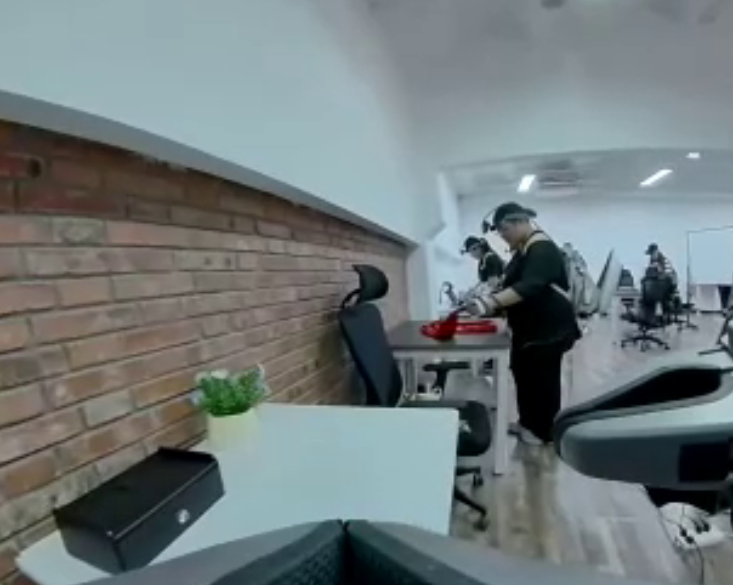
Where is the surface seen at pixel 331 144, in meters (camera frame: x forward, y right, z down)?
(1.490, -0.139, -0.619)

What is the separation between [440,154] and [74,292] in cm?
327.6

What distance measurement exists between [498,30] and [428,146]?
4.044 feet

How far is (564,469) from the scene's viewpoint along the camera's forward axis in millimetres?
1900

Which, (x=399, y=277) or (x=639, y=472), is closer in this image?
(x=639, y=472)

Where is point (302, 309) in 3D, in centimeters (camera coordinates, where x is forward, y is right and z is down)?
(145.9, -25.9, 6.6)

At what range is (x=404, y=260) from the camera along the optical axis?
11.114ft

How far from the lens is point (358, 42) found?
204.9 centimetres

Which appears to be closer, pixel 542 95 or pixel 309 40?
pixel 309 40

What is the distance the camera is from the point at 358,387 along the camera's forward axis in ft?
6.59

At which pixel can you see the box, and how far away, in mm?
(139,506), 414 mm

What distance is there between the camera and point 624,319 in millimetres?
4852

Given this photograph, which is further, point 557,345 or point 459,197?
point 459,197

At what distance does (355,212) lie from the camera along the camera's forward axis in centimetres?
172.6

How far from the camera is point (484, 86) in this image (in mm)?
3054

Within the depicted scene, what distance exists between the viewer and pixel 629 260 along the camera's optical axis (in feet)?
15.77

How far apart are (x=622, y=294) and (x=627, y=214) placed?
3.813 ft

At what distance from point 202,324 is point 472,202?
4.54 metres
